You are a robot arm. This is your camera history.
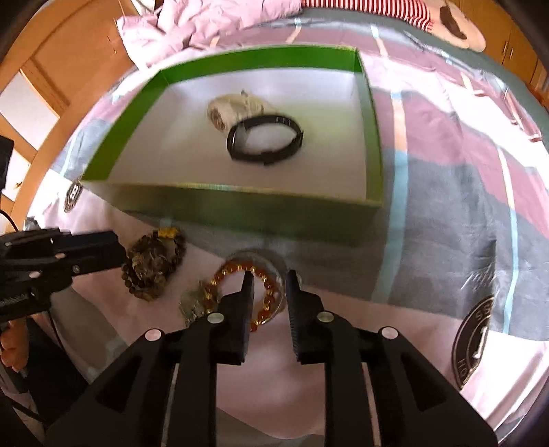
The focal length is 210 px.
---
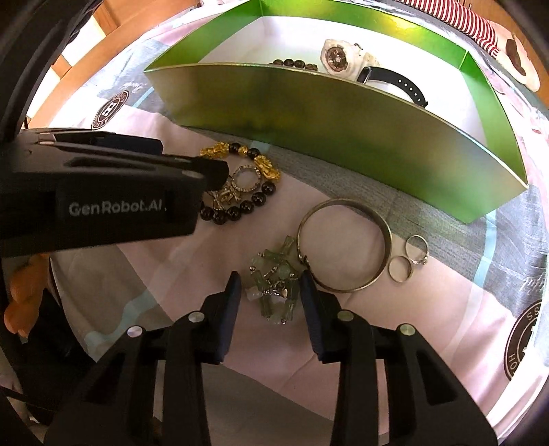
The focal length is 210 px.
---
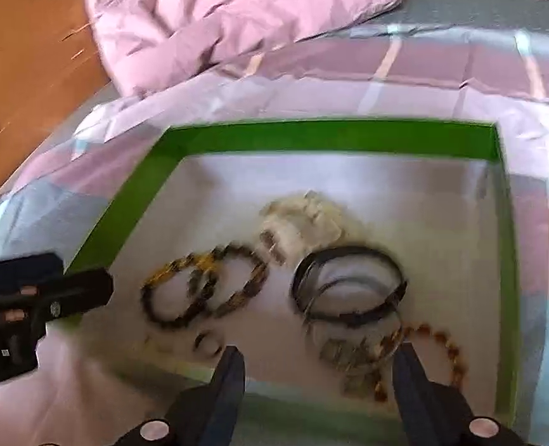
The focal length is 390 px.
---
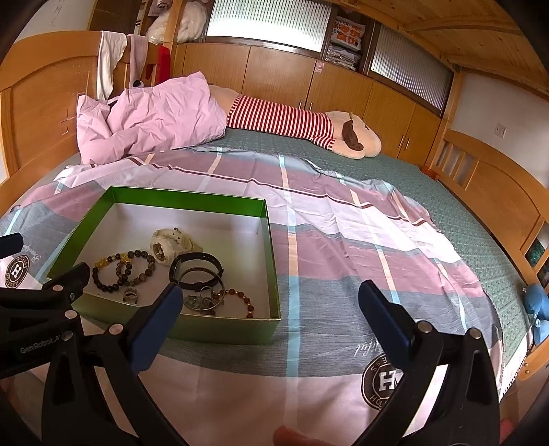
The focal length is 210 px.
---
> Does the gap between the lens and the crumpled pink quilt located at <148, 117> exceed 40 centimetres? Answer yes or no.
yes
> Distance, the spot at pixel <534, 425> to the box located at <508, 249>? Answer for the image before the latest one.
That's roughly 10.1 centimetres.
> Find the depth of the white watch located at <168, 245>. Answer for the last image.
Close to 26.0 centimetres.
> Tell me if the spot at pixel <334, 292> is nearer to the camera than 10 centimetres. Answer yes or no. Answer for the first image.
no
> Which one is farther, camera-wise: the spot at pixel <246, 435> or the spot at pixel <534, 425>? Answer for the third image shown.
It would be the spot at pixel <246, 435>.
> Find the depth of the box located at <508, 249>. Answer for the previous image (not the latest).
17.5 centimetres.
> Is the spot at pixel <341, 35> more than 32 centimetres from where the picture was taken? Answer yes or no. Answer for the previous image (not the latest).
yes
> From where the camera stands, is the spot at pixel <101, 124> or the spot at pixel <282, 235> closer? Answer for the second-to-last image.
Looks like the spot at pixel <282, 235>.
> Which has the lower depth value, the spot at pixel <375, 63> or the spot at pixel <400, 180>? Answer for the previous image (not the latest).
The spot at pixel <400, 180>, by the look of it.
